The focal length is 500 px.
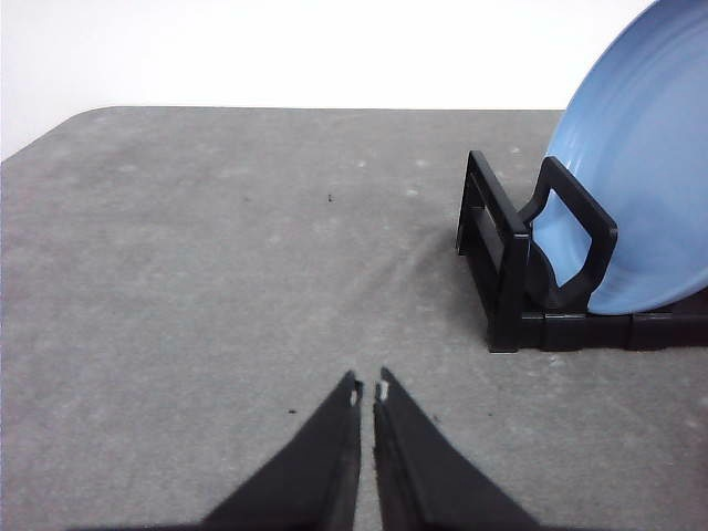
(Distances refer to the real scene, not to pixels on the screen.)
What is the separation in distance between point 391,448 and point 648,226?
27.4cm

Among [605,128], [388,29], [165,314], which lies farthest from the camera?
[388,29]

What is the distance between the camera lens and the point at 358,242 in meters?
0.40

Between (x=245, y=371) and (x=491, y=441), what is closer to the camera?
(x=491, y=441)

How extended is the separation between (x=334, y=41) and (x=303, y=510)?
2.248ft

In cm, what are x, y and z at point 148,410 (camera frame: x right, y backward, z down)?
(-11.3, -25.9, 7.5)

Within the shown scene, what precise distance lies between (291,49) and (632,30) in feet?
1.50

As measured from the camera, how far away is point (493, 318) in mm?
292

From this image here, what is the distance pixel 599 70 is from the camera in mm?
363

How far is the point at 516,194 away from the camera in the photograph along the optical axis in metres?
0.48

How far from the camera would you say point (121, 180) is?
501 millimetres

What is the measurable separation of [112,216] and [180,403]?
24.3cm

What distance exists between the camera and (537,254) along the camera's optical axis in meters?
0.34

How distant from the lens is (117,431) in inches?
9.76

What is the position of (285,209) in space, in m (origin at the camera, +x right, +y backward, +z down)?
(-0.074, -0.452, -0.050)

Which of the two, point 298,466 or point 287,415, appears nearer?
point 298,466

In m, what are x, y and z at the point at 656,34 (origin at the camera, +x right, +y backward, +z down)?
(0.186, -0.326, -0.149)

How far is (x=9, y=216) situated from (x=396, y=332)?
36.5 cm

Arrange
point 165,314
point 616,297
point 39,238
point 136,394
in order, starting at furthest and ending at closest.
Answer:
point 39,238
point 165,314
point 616,297
point 136,394

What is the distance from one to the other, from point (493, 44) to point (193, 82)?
16.21 inches

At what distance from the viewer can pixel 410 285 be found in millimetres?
353

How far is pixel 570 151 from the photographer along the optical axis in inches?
14.87

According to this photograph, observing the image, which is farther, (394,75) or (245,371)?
(394,75)
